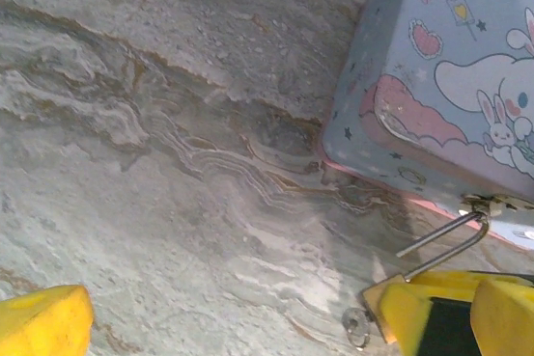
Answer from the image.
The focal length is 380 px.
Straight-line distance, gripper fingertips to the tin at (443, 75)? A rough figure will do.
13 centimeters.
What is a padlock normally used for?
It is used to fasten something shut so it can't be opened without the key or code.
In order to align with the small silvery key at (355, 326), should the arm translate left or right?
Right.
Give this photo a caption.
A gripper works at the padlock on a cartoon-decorated box.
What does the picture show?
A pastel box with cartoon bunny-like characters sits on a marbled grey surface, with an open padlock by its latch and yellow gripper fingers at the edge.
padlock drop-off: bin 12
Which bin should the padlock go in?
The padlock should go in bin 12.
